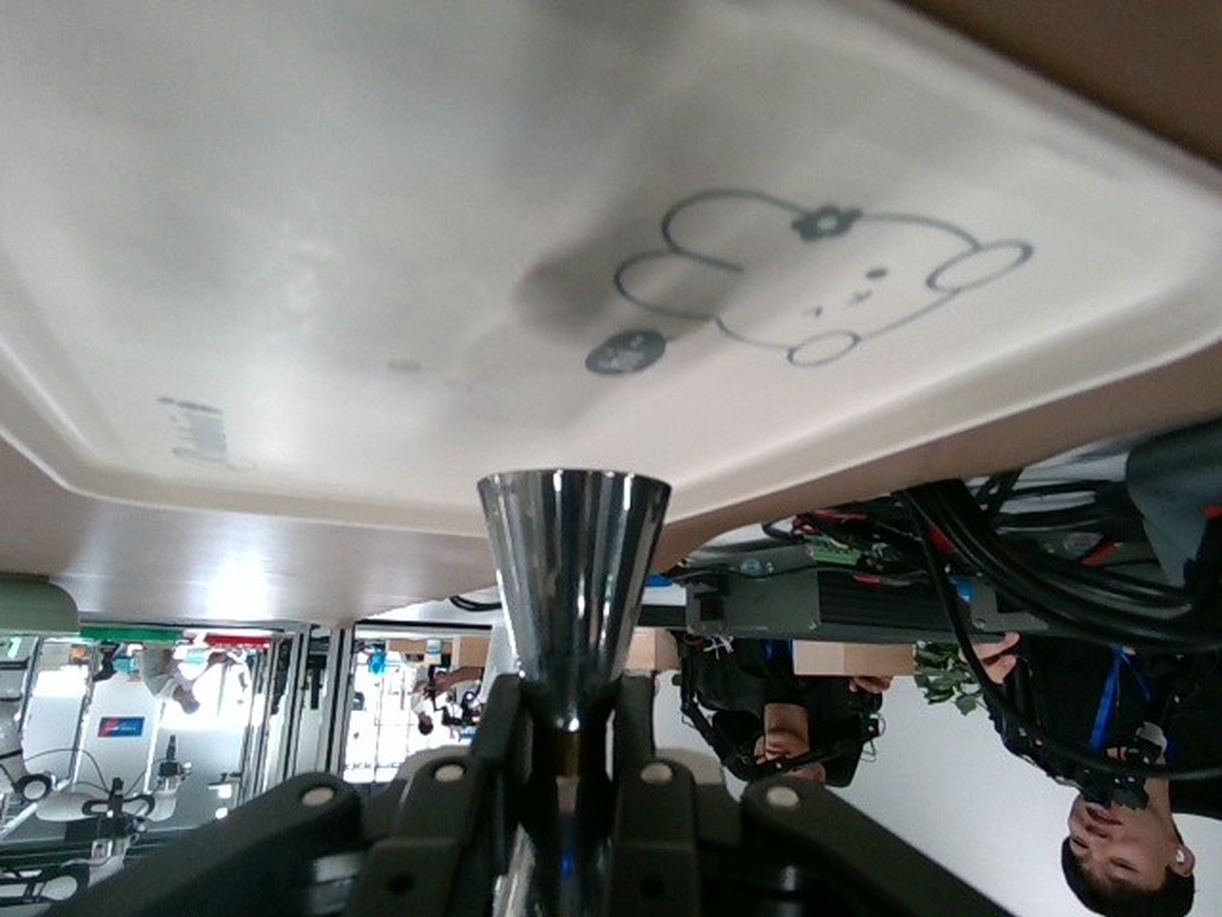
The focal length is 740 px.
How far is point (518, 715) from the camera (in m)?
0.142
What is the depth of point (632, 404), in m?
0.205
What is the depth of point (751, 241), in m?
0.125
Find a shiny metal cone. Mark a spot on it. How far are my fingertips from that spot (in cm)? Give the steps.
Where the fingertips would meet: at (570, 746), depth ≈ 16.4 cm
Shiny metal cone: at (575, 533), depth ≈ 14.2 cm
Ahead = object depth − fingertip depth = 14.2 − 16.4 = -2.2 cm
Right of the fingertips ≈ 0.2 cm
Down from the fingertips ≈ -4.9 cm
Straight-line distance = √(ahead² + right² + down²) = √((-2.2)² + 0.2² + (-4.9)²) = 5.4 cm
